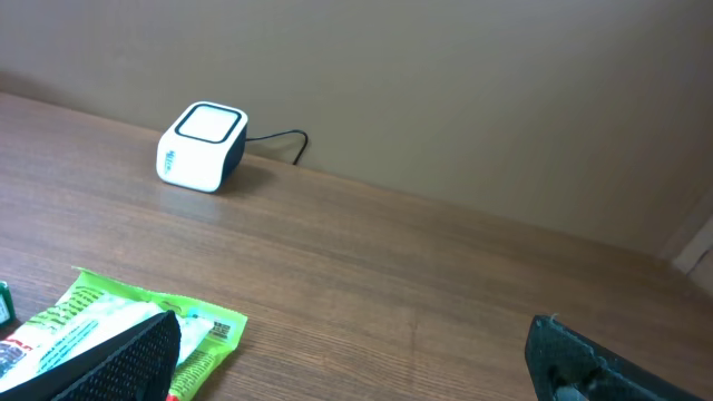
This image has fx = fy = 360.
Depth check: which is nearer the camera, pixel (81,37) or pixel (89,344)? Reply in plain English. Comparing pixel (81,37) and pixel (89,344), the smaller distance from the camera belongs to pixel (89,344).
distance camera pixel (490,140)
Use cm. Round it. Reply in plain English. By my estimate, pixel (490,140) is 58 centimeters from the camera.
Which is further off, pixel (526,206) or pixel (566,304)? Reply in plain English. Ranking pixel (526,206) and pixel (566,304) by depth, the farther comes out as pixel (526,206).
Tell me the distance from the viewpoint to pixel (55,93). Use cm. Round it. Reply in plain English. The camera is separated from pixel (55,93) by 63 centimeters.
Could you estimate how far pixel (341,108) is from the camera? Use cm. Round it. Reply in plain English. Along the camera's viewing axis, pixel (341,108) is 58 centimeters out.
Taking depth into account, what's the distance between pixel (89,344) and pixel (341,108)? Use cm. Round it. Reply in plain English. Straight-line distance, pixel (89,344) to pixel (341,108): 45 centimeters.
